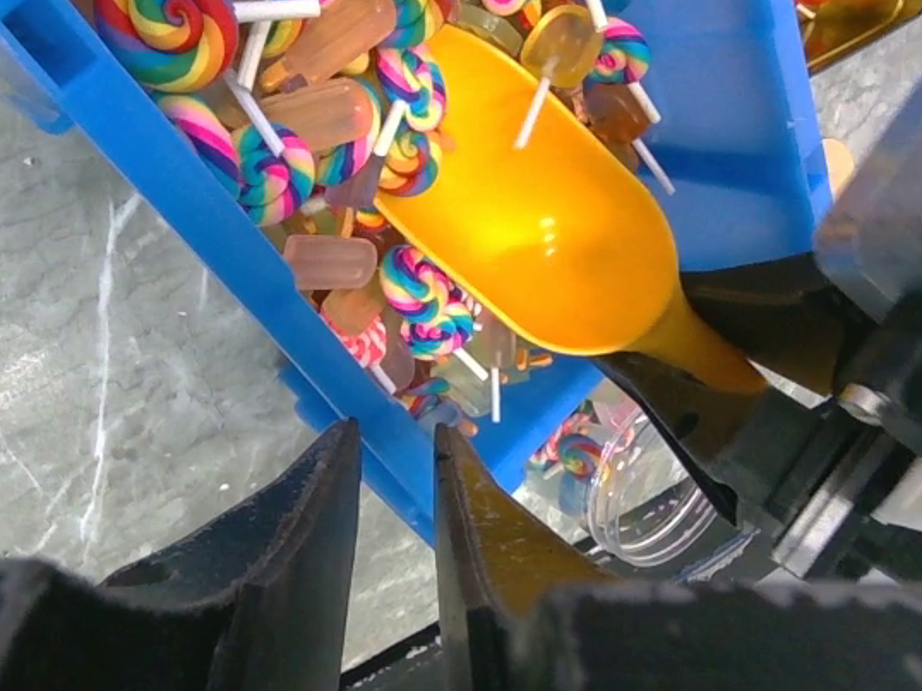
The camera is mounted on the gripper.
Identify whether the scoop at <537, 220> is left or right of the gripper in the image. Right, no doubt.
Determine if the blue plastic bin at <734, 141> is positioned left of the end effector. no
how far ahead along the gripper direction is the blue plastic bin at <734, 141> The blue plastic bin at <734, 141>: 10.6 cm.
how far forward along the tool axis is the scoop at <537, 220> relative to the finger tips About 10.1 cm, forward only.
